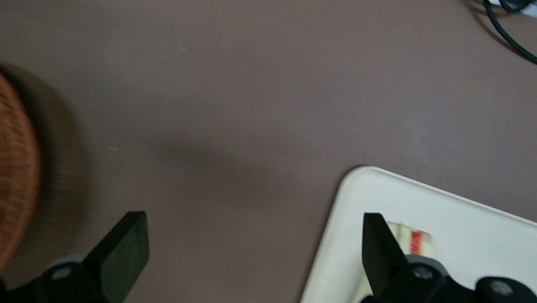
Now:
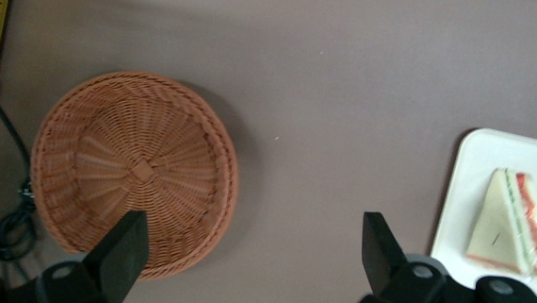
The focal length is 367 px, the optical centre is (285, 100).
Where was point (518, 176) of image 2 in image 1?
[414, 234]
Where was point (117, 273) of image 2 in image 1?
on the gripper
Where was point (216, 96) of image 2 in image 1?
[46, 89]
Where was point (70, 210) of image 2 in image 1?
out of view
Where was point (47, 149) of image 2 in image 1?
out of view
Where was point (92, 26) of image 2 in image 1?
out of view
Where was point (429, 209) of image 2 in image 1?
[297, 267]
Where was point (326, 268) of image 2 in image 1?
out of view
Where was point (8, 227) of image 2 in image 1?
out of view
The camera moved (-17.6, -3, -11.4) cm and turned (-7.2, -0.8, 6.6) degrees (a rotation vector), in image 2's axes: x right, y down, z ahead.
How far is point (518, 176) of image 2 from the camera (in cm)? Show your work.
Same point in image 1: (414, 234)
Lens distortion: small
Corrected for the turn = (414, 234) rotated by (7.2, 0.8, -6.6) degrees = (427, 169)
Parallax in x = 427 - 518 = -91 px
Pixels from centre = 427 - 285 = 142 px
Depth = (focal length * move right - pixels from centre * move ahead) / parallax = (367 * (-17.6) - 142 * (-11.4)) / (-91) = (-6459.2 - (-1618.8)) / (-91) = -4840.4 / (-91) = 53.2 cm
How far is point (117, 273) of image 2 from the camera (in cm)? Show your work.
Same point in image 1: it moves with the camera, so can't triangulate
Depth ~ 12.1 cm
